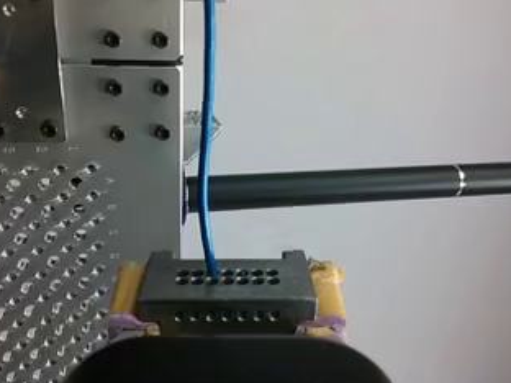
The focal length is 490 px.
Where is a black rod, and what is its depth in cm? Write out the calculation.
Location: (313, 189)
Opposite edges: (388, 169), (389, 200)
Size in the image = sqrt((389 - 388)**2 + (200 - 169)**2) = 31 px
Actual size ~ 2.7 cm
Depth = focal length * actual size / size in the image = 490 * 2.7 / 31 = 42.7 cm
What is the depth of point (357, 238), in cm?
111.2
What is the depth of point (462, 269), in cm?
122.9
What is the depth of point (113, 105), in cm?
32.8
